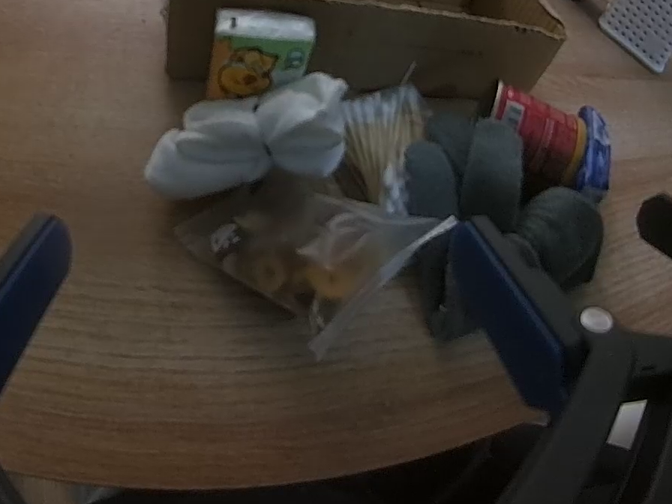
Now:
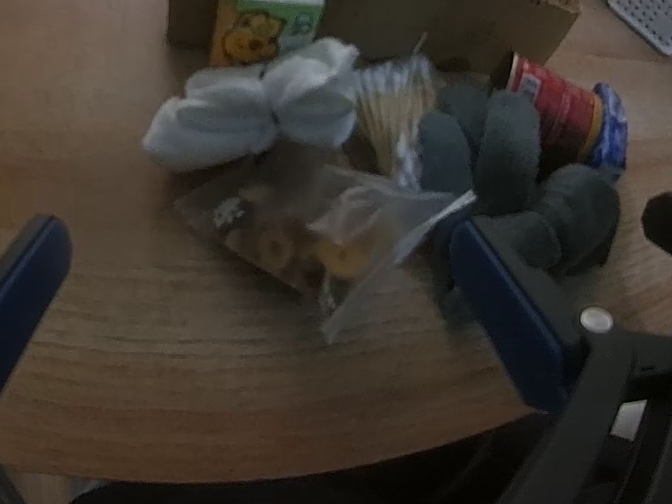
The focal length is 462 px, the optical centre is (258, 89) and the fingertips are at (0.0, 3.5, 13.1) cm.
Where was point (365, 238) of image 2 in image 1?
[353, 262]
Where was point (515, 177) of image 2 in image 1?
[498, 202]
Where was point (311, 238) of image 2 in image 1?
[302, 262]
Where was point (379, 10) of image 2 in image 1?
[370, 39]
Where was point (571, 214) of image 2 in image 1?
[553, 236]
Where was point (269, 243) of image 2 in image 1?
[263, 267]
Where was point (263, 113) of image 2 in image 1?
[257, 145]
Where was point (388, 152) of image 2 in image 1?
[377, 180]
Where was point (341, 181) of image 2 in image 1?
[330, 209]
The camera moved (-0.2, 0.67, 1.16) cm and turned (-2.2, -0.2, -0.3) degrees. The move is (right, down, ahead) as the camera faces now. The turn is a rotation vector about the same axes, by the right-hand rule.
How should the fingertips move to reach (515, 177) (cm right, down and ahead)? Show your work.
Match in image 1: (498, 202)
Lens distortion: too large to triangulate
Depth ≈ 17.6 cm
Right of the camera ≈ 11.2 cm
Down from the camera ≈ 3.8 cm
From the fingertips = (right, down, depth) - fingertips = (11.2, 3.8, 17.6) - (0.0, 3.5, 13.1) = (11.2, 0.3, 4.5) cm
Between the fingers? no
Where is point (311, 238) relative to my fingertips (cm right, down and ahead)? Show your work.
Match in image 1: (302, 262)
Lens distortion: small
Without the rotation = (302, 262) rotated by (2.2, 0.2, 0.3) degrees = (302, 242)
Disparity in x = 302 - 311 = -9 px, too small to triangulate
Depth ≈ 15.8 cm
Right of the camera ≈ 1.9 cm
Down from the camera ≈ 5.3 cm
From the fingertips = (right, down, depth) - fingertips = (1.9, 5.3, 15.8) - (0.0, 3.5, 13.1) = (1.9, 1.8, 2.7) cm
Between the fingers? no
